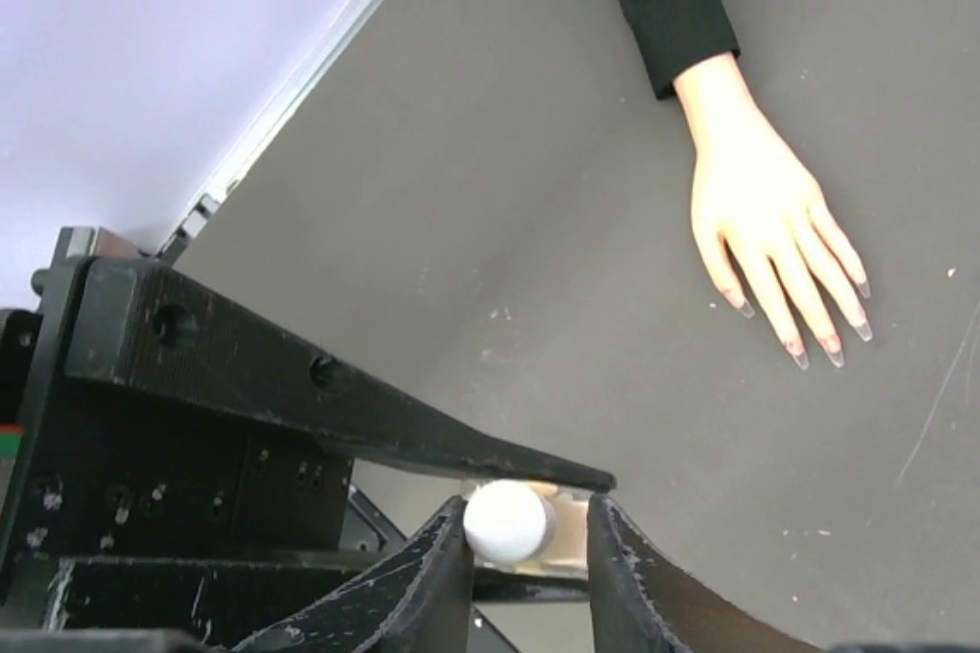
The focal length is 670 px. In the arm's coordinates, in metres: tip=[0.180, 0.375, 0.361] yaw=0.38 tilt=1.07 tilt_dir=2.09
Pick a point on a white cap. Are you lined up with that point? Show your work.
White cap: pixel (507, 520)
Spot straight below the gripper: (531, 507)
Gap right in the picture ~ -0.006 m
Gap up in the picture ~ -0.003 m
Picture right, in the arm's axes = (cos(yaw), sin(yaw)) = (cos(0.38), sin(0.38)) = (0.929, 0.371)
Picture up, in the arm's axes = (-sin(yaw), cos(yaw)) = (-0.371, 0.929)
Move = gap right * picture right + gap up * picture up = -0.006 * (0.929, 0.371) + (-0.003) * (-0.371, 0.929) = (-0.004, -0.005) m
Goal = tip + move = (0.180, 0.375) + (-0.004, -0.005) = (0.176, 0.370) m
Distance to move = sqrt((-0.004)**2 + (-0.005)**2) = 0.006 m
Lined up (within 0.02 m)? 0.006 < 0.02, so yes
